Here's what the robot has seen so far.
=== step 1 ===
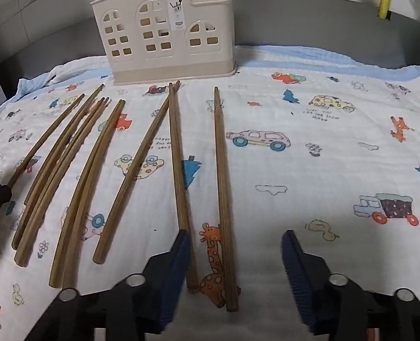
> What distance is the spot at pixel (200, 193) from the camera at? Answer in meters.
Roughly 0.17 m.
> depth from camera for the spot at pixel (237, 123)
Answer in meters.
Roughly 0.23 m.
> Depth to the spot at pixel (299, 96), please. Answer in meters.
Roughly 0.25 m.
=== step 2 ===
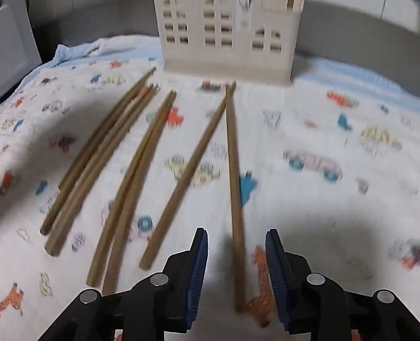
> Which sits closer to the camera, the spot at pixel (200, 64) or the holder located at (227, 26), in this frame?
The holder located at (227, 26).
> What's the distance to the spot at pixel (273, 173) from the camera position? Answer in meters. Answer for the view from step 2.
Roughly 0.20 m.
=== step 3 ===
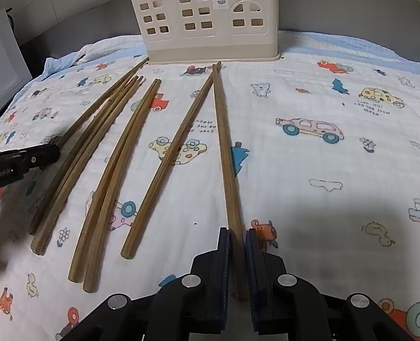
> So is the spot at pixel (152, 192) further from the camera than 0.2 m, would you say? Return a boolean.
False
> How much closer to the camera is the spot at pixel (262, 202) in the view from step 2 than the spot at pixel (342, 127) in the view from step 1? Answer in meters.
0.03 m.
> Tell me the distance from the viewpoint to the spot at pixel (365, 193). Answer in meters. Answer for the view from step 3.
Roughly 0.13 m.
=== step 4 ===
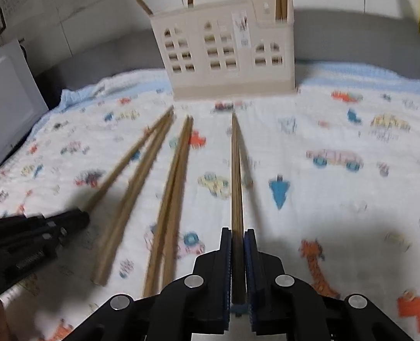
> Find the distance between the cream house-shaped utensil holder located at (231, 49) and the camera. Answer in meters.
Roughly 0.28 m.
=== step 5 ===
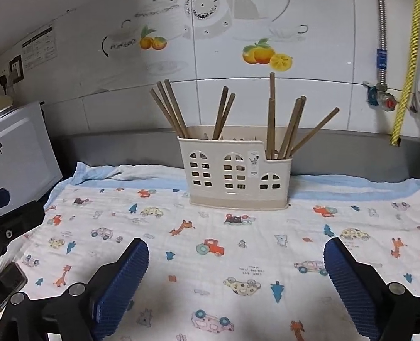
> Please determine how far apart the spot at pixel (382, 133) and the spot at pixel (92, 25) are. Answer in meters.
Roughly 0.75 m.
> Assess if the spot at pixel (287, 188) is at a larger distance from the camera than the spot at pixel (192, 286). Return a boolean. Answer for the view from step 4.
True
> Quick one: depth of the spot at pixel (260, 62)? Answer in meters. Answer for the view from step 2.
Roughly 0.28 m.
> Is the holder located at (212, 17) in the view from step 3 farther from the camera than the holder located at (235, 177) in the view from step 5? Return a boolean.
False
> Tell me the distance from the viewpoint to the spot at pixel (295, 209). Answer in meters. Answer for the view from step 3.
Roughly 0.13 m.
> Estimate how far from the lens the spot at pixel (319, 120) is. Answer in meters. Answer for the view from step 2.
Roughly 0.24 m.
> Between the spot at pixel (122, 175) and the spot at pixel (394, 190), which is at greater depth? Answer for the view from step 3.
The spot at pixel (122, 175).
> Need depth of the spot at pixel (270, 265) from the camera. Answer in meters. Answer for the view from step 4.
Roughly 0.09 m.
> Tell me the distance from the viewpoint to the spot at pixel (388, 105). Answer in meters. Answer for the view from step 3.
Roughly 0.19 m.
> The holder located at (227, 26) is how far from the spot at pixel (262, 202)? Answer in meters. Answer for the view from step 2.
Roughly 0.22 m.
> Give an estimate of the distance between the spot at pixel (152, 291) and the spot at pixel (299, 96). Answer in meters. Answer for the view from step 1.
Roughly 0.25 m.
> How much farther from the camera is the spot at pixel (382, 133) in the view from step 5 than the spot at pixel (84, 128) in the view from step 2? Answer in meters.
0.18 m.
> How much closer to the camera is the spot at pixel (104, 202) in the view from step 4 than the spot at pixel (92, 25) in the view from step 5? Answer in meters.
0.22 m.
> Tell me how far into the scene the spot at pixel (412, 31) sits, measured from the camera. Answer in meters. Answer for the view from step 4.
Roughly 0.25 m.
